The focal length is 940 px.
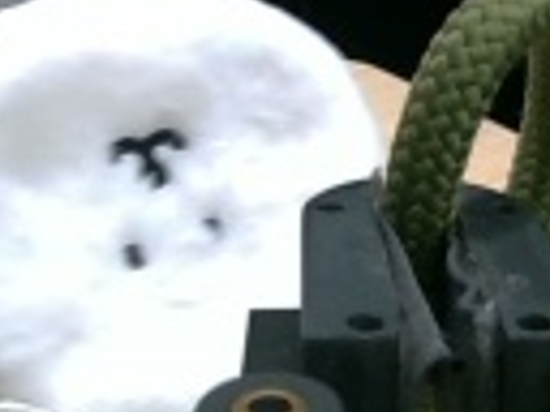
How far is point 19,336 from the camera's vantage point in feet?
0.76

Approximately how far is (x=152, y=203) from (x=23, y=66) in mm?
51

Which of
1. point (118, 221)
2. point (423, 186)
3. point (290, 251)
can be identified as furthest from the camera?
point (290, 251)

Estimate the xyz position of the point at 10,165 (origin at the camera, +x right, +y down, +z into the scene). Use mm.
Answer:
(-65, -10, 237)

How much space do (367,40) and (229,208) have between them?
118.7 cm

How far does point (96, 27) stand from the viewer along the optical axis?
0.25 metres

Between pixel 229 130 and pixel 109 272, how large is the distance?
5.5cm

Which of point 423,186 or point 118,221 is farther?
point 118,221

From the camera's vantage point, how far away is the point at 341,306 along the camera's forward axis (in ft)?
0.27

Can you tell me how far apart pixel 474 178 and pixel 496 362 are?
0.51 meters

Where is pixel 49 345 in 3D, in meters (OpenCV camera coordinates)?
(-0.056, 0.035, 0.237)

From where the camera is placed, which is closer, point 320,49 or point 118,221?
point 118,221

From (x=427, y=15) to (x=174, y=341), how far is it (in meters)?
1.15

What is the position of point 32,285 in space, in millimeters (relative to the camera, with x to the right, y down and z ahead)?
(-60, 20, 237)

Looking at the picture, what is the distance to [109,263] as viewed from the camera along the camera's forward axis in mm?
252

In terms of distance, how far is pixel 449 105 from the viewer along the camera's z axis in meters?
0.10

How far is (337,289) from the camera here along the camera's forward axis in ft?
0.28

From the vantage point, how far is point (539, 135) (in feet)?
0.42

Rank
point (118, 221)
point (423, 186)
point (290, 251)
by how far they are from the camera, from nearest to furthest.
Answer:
point (423, 186) → point (118, 221) → point (290, 251)

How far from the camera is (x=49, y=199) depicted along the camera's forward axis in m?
0.24

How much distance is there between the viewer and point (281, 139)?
28.2cm
